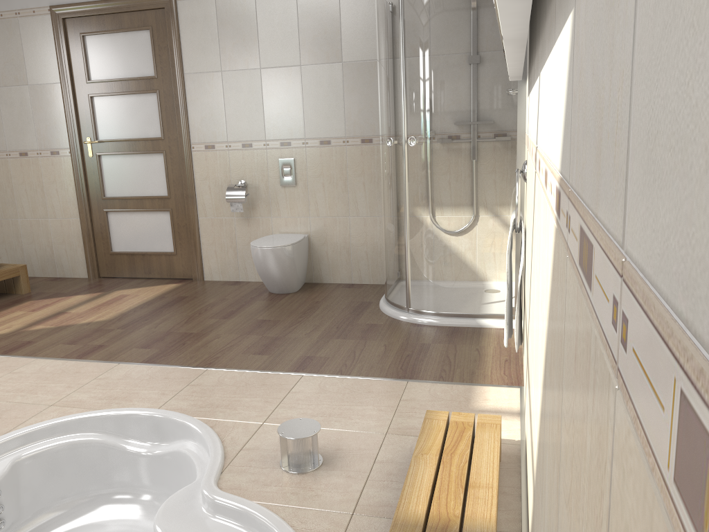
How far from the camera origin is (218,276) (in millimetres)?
4831

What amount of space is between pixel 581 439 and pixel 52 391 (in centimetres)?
291

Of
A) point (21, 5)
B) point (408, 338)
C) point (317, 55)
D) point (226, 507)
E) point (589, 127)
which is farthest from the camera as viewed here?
point (21, 5)

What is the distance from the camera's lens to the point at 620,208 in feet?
0.95

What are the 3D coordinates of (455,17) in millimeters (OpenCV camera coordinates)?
(520, -1280, 3167)

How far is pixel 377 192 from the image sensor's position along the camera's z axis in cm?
436

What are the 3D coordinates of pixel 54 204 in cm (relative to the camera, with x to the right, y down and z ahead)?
(-248, -51, 506)

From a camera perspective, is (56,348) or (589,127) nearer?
(589,127)

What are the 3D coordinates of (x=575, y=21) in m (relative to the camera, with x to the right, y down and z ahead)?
(0.19, -0.21, 0.54)

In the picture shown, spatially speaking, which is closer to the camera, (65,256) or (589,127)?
(589,127)

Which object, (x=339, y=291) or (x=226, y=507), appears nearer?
(x=226, y=507)

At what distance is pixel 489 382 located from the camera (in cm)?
274

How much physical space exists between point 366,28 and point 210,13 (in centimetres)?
115

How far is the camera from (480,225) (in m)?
3.37

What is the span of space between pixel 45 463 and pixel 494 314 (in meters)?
2.32

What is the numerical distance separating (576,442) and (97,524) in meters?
2.52

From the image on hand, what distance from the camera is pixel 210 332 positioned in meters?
3.58

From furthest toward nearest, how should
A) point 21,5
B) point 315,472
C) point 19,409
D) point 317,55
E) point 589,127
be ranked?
point 21,5, point 317,55, point 19,409, point 315,472, point 589,127

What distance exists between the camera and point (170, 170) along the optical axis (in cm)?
474

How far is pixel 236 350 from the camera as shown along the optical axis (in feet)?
10.8

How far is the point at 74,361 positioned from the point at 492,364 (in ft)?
7.03

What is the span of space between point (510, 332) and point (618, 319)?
277 cm

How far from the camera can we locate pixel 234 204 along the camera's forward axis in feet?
14.8
